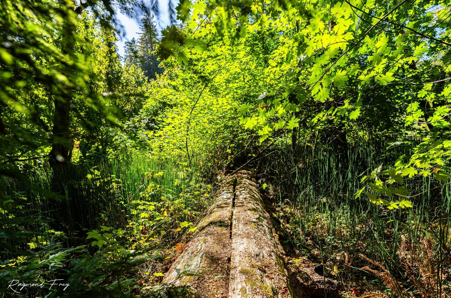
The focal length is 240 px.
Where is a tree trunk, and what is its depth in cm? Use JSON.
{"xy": [64, 99], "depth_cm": 453.5}
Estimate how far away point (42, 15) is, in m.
4.52
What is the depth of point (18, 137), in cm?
366.3
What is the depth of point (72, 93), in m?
4.52
